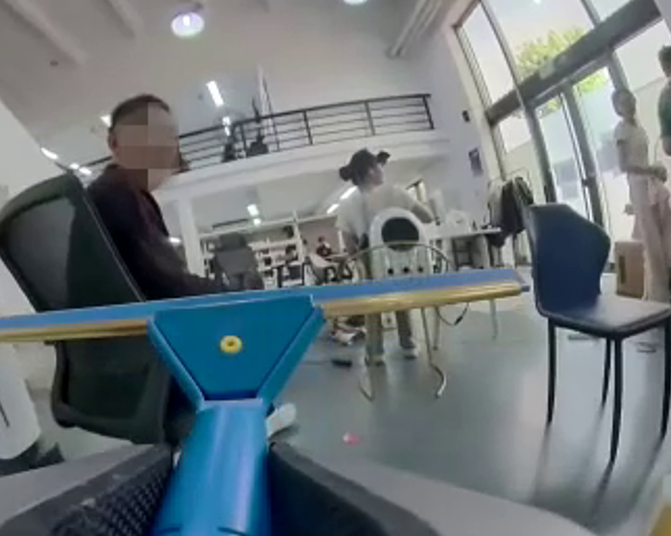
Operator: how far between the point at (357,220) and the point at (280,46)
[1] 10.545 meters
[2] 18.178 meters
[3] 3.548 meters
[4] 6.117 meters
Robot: 4
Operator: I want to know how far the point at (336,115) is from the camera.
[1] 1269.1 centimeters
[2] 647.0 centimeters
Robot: 2
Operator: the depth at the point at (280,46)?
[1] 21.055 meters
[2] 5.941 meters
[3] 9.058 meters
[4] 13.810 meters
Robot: 2
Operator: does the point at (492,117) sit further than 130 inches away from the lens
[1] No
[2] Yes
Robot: 2
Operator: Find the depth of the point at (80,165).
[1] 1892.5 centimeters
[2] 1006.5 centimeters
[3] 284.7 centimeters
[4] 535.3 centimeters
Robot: 4
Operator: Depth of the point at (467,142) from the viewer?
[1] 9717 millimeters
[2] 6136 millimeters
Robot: 2
